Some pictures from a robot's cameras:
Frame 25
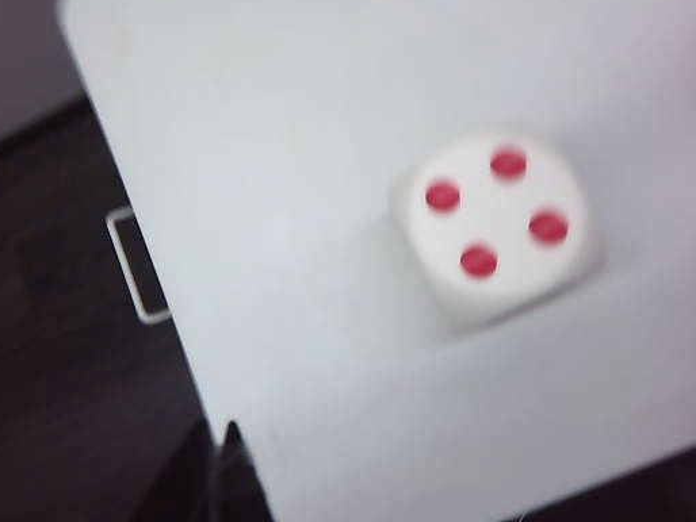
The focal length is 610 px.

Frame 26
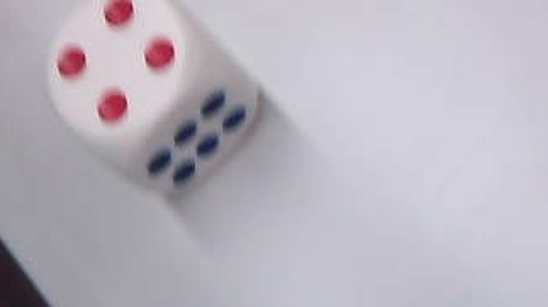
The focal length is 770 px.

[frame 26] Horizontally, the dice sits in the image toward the left.
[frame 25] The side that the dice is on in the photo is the right.
